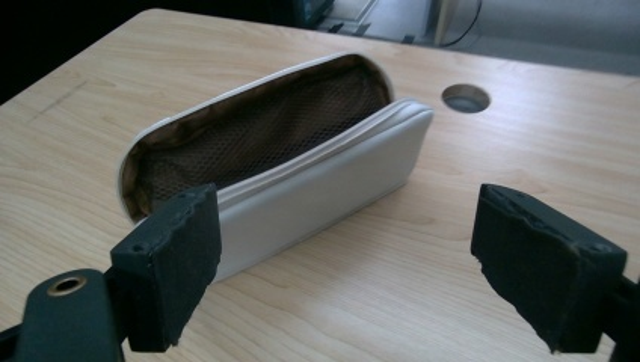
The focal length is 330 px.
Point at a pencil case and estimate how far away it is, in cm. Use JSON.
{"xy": [302, 142], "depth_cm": 24.1}
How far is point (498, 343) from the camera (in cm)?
21.0
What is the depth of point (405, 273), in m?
0.243
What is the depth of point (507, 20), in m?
1.548
